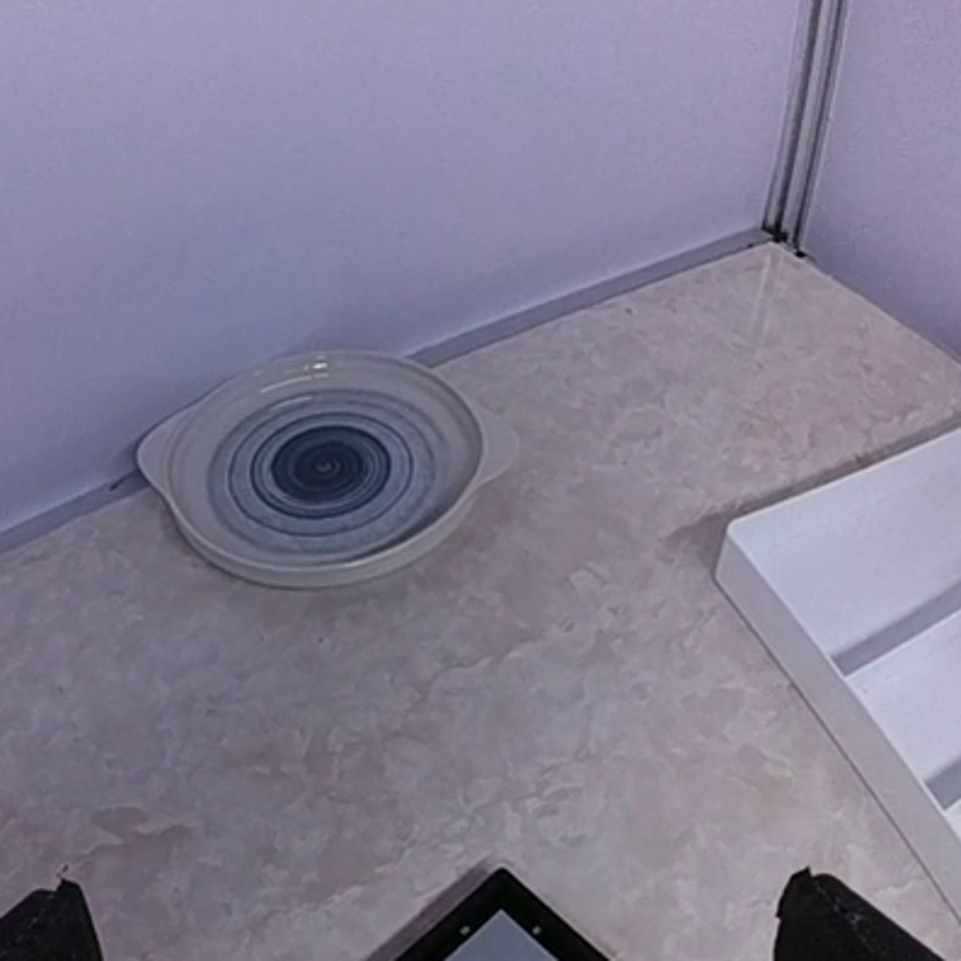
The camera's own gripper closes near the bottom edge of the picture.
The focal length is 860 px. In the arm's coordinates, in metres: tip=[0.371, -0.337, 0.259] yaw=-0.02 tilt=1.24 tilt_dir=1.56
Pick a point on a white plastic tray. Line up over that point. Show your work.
White plastic tray: at (947, 599)
Spot straight below the gripper: below the image
Gap right in the image ~ 0.292 m
Gap up in the image ~ 0.234 m
Image right, in the arm's axes = (cos(yaw), sin(yaw)) = (cos(-0.02), sin(-0.02)) = (1.000, -0.020)
Image up, in the arm's axes = (-sin(yaw), cos(yaw)) = (0.020, 1.000)
Move = gap right * image right + gap up * image up = 0.292 * (1.000, -0.020) + 0.234 * (0.020, 1.000) = (0.297, 0.228) m
New position = tip + move = (0.371, -0.337) + (0.297, 0.228) = (0.668, -0.109) m
Length of the move = sqrt(0.297**2 + 0.228**2) = 0.374 m
Lined up before the move (within 0.02 m)? 0.374 >= 0.02, so no
